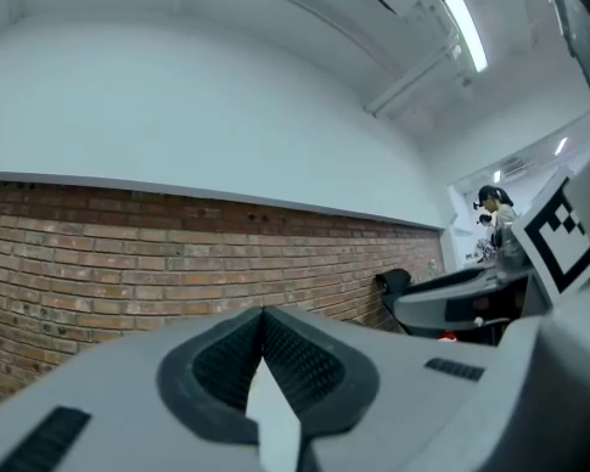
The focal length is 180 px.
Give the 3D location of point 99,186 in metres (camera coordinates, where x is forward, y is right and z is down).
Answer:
(0.442, -0.734, -0.176)

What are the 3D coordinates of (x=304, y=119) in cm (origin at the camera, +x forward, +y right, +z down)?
(108.4, 8.7, -76.1)

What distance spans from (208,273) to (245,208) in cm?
35.2

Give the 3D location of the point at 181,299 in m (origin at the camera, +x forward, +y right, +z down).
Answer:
(0.618, -0.431, 0.261)

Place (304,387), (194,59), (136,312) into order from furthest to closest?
(194,59), (136,312), (304,387)

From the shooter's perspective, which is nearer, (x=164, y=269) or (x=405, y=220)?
(x=164, y=269)

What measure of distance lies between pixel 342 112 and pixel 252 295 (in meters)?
1.62

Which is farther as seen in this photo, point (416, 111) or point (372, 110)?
point (416, 111)

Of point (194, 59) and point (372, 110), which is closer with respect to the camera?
point (194, 59)

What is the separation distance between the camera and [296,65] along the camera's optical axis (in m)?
1.27

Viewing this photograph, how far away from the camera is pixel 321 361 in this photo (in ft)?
0.23

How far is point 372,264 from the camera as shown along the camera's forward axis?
1374mm

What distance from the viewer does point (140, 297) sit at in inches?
20.75

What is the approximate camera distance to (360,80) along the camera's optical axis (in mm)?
1704

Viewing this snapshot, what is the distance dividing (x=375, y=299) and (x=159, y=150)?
157.1 centimetres

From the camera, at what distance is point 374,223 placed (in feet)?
4.95

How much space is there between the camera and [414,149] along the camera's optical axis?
256.8 cm

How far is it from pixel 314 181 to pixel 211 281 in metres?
0.72

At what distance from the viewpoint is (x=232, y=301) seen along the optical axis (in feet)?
2.42

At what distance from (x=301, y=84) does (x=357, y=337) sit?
166.7cm

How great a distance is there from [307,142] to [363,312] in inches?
45.28

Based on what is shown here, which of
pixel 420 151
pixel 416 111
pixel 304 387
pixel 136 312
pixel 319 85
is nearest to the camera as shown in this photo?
pixel 304 387

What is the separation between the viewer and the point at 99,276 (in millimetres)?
444
